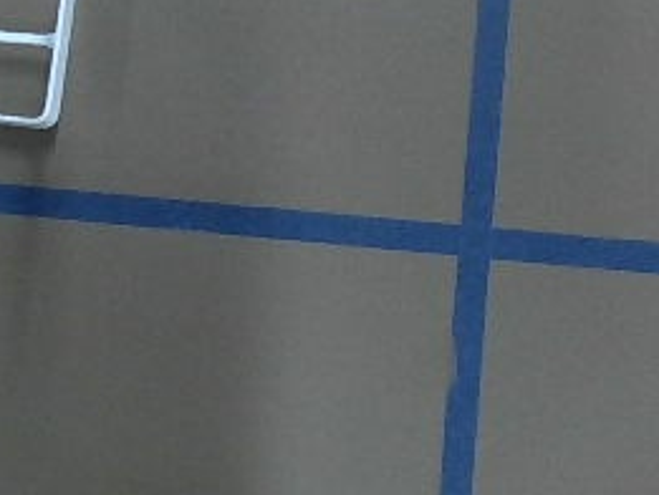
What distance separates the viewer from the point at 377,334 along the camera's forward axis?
376 mm

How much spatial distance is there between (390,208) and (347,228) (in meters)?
0.015

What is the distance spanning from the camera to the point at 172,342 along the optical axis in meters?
0.375

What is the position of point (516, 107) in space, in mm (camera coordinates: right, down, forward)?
(59, -45, 376)

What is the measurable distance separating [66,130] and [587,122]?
0.166 metres

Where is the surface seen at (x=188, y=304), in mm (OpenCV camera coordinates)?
(-45, 18, 375)

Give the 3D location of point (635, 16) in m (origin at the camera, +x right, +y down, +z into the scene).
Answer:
(0.096, -0.073, 0.377)

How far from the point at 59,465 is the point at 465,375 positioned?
0.132 m

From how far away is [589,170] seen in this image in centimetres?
37.7

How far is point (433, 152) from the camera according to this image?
37.6cm

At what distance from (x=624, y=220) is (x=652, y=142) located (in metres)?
0.026

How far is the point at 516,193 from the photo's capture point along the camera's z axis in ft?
1.235

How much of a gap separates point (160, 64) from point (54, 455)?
5.15 inches

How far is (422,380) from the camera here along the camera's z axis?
14.84 inches

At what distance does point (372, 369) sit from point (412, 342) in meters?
0.015

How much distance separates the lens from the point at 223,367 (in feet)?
1.233

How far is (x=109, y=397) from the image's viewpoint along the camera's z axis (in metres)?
0.375

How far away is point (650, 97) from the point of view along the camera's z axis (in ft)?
1.237
